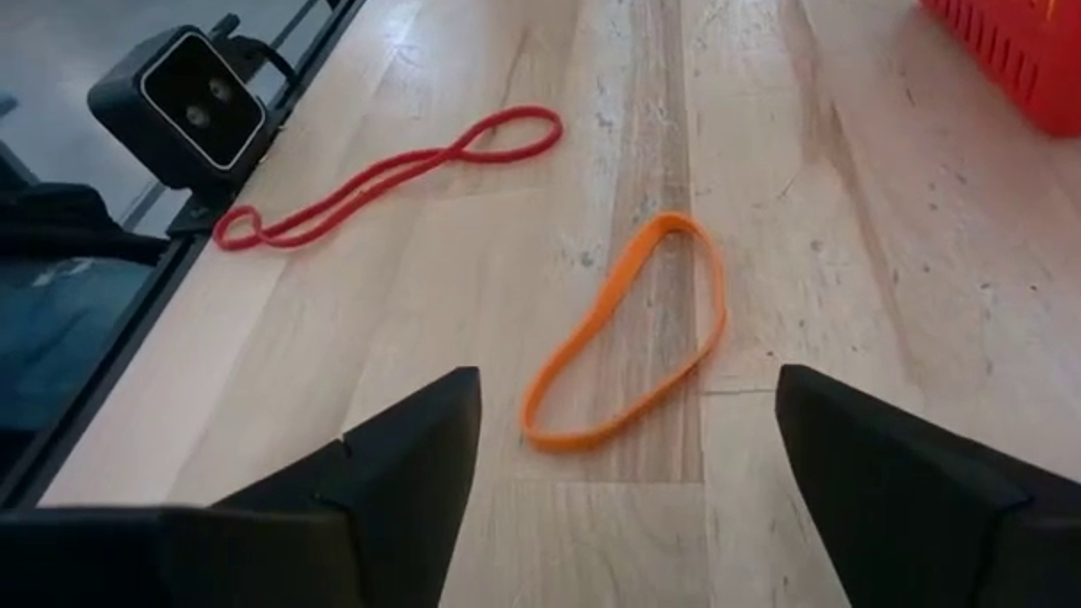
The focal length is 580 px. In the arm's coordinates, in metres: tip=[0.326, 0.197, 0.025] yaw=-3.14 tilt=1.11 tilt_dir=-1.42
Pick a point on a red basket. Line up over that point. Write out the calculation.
Red basket: at (1040, 20)
Going straight down, the gripper lands at: (654, 453)
Gap right in the picture ≈ 0.112 m
Gap up in the picture ≈ 0.088 m
Picture right, in the arm's axes = (cos(yaw), sin(yaw)) = (cos(-3.14), sin(-3.14)) = (-1.000, -0.002)
Picture up, in the arm's axes = (-sin(yaw), cos(yaw)) = (0.002, -1.000)
Move = gap right * picture right + gap up * picture up = 0.112 * (-1.000, -0.002) + 0.088 * (0.002, -1.000) = (-0.112, -0.088) m
Target = tip + move = (0.326, 0.197) + (-0.112, -0.088) = (0.214, 0.109) m
Distance to move = sqrt((-0.112)^2 + (-0.088)^2) = 0.142 m
Lined up to begin with (within 0.02 m)? 0.142 >= 0.02, so no
